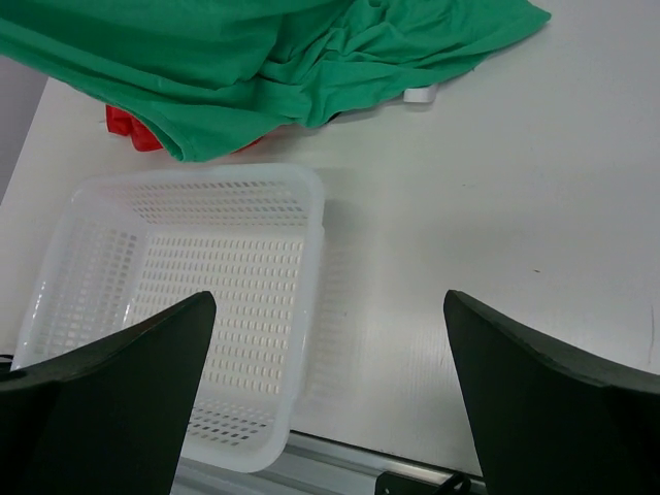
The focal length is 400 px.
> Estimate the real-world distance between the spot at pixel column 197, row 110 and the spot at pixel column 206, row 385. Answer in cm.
Approximately 29.7 cm.
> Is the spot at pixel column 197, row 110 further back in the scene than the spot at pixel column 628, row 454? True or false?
True
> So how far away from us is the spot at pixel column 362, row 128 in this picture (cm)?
I'd say 48.1 cm.
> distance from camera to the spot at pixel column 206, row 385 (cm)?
45.8 cm or so.
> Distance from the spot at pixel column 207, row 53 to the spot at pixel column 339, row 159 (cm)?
Somewhere around 18.4 cm.
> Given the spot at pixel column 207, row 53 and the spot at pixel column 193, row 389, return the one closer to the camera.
The spot at pixel column 193, row 389 is nearer the lens.
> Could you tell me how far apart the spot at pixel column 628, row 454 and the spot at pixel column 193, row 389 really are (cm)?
Estimated: 11.3 cm.
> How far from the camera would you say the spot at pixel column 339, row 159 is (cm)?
It's roughly 48.1 cm from the lens.
